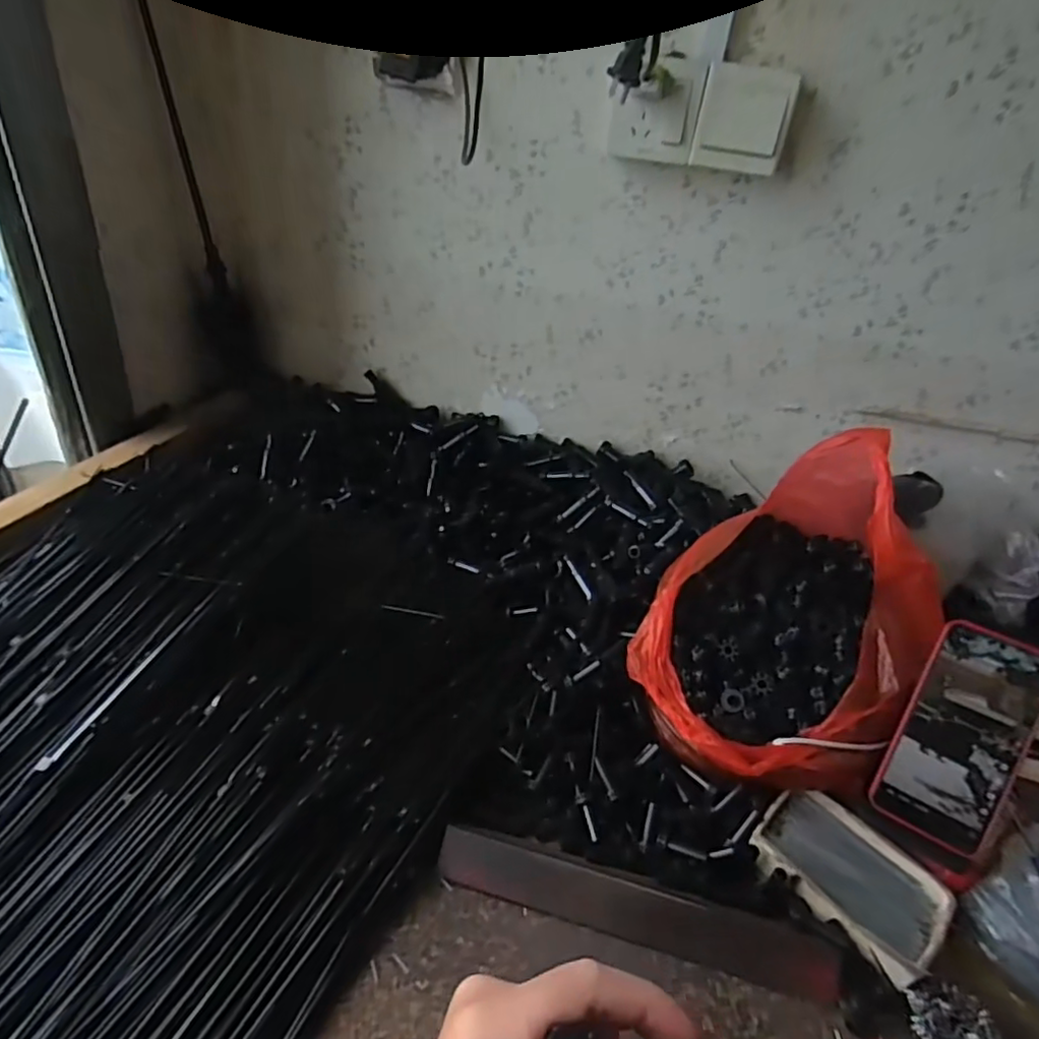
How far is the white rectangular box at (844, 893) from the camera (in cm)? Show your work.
Endpoints: (771, 805), (939, 952)
True span ≈ 17.1 cm
Span in pixels = √((939 − 771)² + (952 − 805)²) = 223 px
Focal length ≈ 620 px
Depth = focal length × true span ÷ span in pixels = 620 × 17.1 ÷ 223 = 47.5 cm
